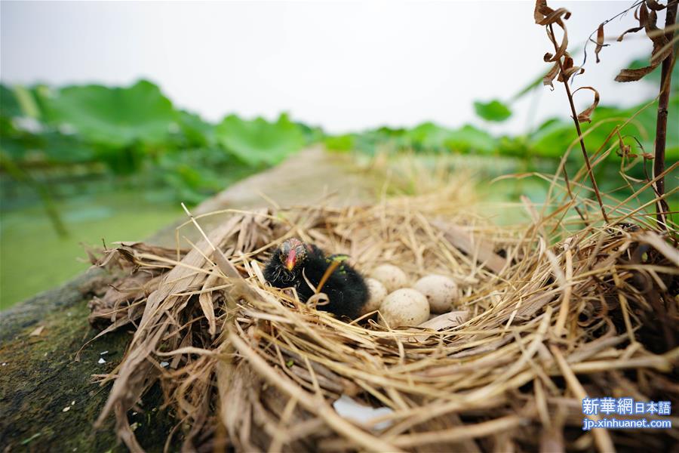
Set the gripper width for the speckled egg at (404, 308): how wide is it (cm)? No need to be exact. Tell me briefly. Measured across, the speckled egg at (404, 308) comes to 3 cm.
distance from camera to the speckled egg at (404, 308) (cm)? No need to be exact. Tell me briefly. Seen from the camera, the speckled egg at (404, 308) lies at a depth of 27 cm.
